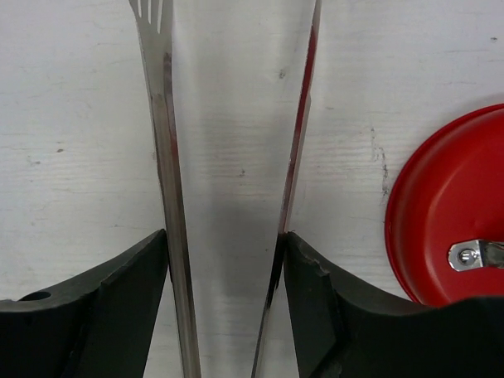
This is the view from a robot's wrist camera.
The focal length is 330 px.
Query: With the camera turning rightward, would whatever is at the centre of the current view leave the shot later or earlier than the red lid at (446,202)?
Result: Earlier.
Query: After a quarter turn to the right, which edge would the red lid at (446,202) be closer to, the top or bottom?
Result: Bottom.
